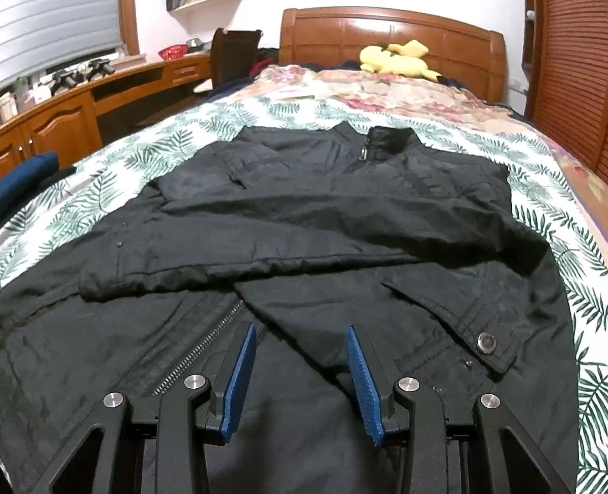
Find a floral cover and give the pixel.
[399, 91]
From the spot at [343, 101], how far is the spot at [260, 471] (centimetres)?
101.4
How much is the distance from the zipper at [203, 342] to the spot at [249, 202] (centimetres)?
13.8
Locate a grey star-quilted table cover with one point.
not in this picture
